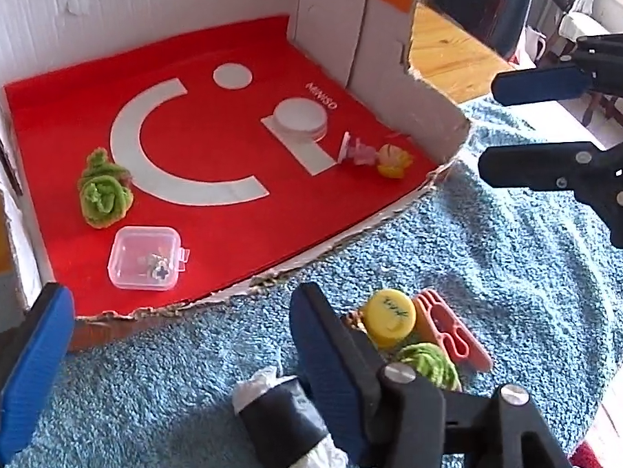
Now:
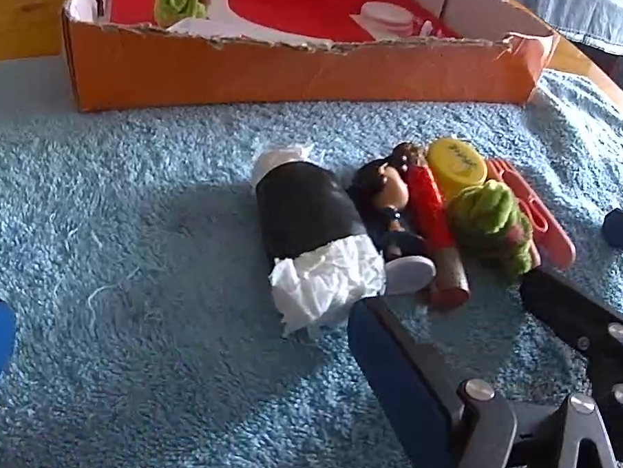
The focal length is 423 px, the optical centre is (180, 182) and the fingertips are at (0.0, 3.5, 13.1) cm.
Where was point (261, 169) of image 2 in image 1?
[240, 400]
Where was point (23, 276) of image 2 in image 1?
out of view
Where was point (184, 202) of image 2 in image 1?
[186, 431]
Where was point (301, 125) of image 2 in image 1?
[252, 312]
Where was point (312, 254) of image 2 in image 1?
[295, 467]
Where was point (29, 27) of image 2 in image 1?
out of view
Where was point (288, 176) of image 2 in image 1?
[263, 406]
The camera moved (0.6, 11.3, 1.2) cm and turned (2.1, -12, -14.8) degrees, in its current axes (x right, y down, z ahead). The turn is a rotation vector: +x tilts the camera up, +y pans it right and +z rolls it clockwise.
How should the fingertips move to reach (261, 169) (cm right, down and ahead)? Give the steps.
Match in image 1: (240, 400)
Lens distortion: too large to triangulate
Depth by eye ≈ 14.6 cm
Right of the camera = (x - centre x) * depth / focal length = (261 - 180) * 14.6 / 423 = 2.8 cm
Down from the camera = (y - centre y) * depth / focal length = (169 - 182) * 14.6 / 423 = -0.4 cm
Offset = (right, down, depth) - fingertips = (2.8, -0.4, 14.6) - (0.0, 3.5, 13.1) = (2.8, -3.9, 1.5) cm
Is that point where the fingertips would close? no
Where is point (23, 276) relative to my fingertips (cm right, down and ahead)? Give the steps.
Match in image 1: out of view, so can't triangulate
Depth by eye ≈ 12.9 cm
Right of the camera ≈ -5.1 cm
Down from the camera ≈ 3.1 cm
Offset = (right, down, depth) - fingertips = (-5.1, 3.1, 12.9) - (0.0, 3.5, 13.1) = (-5.1, -0.4, -0.2) cm
Is that point where the fingertips would close? no
